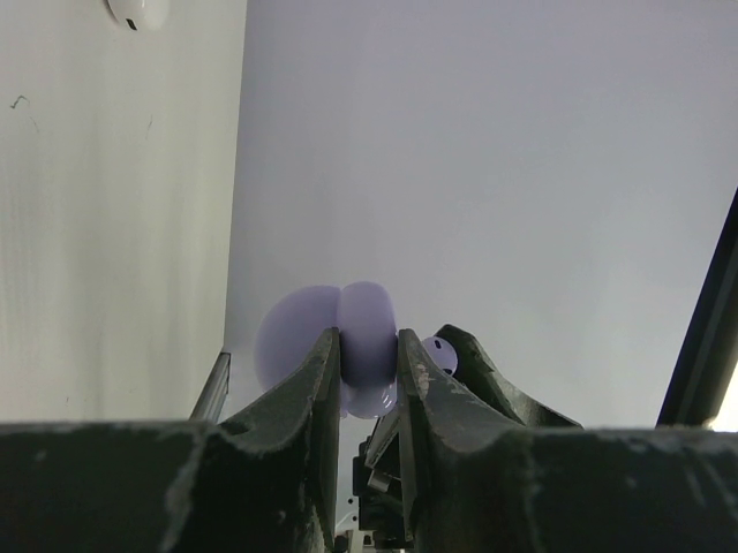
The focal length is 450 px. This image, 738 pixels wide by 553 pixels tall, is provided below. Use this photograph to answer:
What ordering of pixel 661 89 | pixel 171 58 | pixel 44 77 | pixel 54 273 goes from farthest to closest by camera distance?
pixel 661 89
pixel 171 58
pixel 54 273
pixel 44 77

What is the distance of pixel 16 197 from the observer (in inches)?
6.37

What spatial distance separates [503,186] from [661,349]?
490 millimetres

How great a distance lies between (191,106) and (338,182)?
35.9cm

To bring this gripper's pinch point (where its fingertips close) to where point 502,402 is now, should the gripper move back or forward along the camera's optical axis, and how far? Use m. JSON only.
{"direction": "forward", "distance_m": 0.049}

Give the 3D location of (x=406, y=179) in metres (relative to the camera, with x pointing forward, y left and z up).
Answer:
(0.742, -0.050, 0.159)

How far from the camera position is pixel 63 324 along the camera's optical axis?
20.6 centimetres

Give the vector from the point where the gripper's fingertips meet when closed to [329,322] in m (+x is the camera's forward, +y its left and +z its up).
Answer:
(0.008, 0.014, 0.003)

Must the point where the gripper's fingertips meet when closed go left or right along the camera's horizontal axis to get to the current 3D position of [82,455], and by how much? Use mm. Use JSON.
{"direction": "left", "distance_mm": 19}

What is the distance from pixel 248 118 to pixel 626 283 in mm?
738

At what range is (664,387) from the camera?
0.929m

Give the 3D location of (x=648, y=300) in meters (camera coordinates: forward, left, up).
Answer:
(0.867, -0.530, -0.048)

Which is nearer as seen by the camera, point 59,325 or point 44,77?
point 44,77

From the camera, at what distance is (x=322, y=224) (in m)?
0.743

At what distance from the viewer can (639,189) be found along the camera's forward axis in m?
0.804

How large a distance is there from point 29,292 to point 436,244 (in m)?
0.651

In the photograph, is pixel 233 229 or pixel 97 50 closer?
pixel 97 50

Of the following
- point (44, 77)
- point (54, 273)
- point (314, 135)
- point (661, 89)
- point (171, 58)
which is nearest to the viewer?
point (44, 77)

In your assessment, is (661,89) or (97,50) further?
(661,89)

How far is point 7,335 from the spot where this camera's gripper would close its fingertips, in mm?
136

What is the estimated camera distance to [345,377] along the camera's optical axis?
0.143 metres

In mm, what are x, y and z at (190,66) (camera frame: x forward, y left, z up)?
(365, 152, 172)

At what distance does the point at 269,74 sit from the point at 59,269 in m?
0.560

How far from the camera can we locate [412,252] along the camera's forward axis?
77.6cm

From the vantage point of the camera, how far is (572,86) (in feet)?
2.422

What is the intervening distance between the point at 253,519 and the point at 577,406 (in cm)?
99.6

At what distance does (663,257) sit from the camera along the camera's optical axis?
84.7cm
